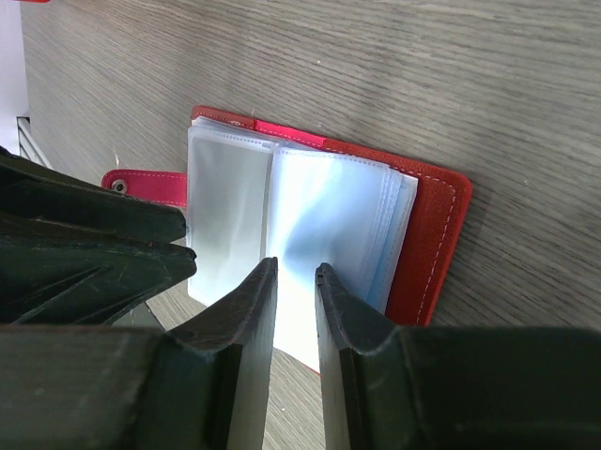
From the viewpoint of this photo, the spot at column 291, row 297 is 162 mm away.
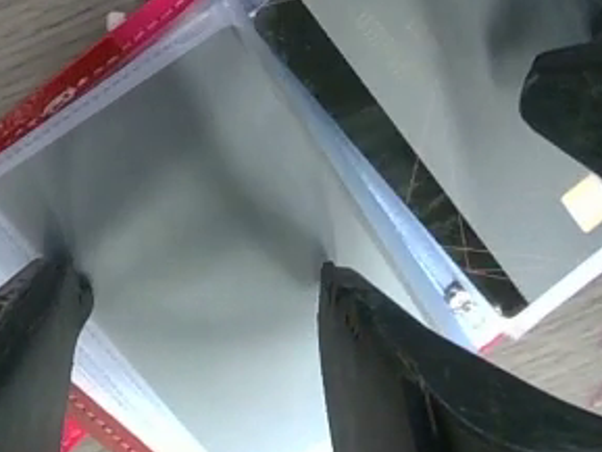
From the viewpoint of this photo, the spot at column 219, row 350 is 169 mm away.
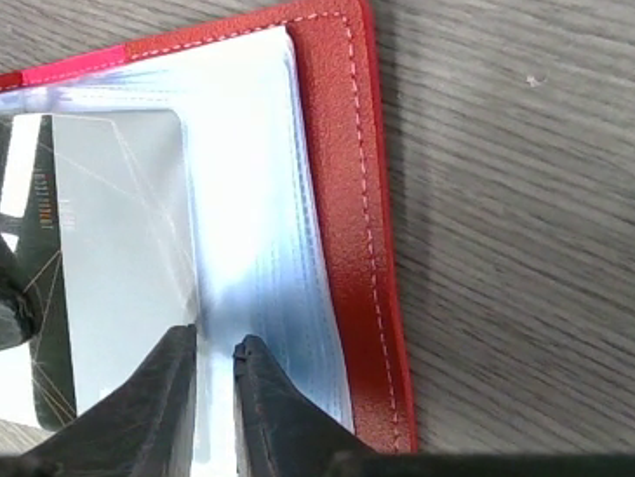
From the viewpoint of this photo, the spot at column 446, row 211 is 128 mm away.
